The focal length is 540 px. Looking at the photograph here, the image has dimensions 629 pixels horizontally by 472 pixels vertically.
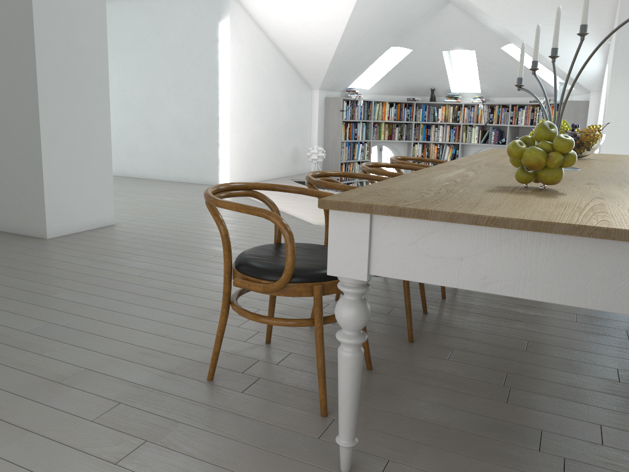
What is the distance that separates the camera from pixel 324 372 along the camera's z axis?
186 centimetres

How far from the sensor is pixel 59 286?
3.13 m

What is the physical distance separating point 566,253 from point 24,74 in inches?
163

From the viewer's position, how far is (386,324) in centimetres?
272

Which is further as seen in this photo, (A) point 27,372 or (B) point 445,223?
(A) point 27,372

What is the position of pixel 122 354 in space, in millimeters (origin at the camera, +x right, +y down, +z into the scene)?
(-805, 567, 2283)

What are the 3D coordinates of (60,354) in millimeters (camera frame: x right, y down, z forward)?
(-1059, 561, 2271)

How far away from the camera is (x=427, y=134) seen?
1101 cm

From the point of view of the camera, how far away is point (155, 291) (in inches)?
122

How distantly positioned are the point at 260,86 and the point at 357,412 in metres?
7.12

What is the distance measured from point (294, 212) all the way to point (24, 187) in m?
2.54

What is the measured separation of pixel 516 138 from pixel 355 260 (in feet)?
32.0

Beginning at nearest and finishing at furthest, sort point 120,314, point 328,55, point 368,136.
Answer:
point 120,314 → point 328,55 → point 368,136

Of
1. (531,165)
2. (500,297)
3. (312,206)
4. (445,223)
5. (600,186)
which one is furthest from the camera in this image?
(312,206)

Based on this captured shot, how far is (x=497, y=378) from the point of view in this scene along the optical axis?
218 cm

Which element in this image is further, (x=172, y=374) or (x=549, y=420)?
(x=172, y=374)

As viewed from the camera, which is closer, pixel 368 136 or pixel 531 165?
pixel 531 165

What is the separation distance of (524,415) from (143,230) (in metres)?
3.61

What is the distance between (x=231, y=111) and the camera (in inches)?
296

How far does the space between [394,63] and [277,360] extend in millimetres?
8695

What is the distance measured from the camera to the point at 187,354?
2.31m

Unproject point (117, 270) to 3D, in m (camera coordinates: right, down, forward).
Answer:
(-1.26, 0.33, 3.48)

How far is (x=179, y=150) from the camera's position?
795 cm
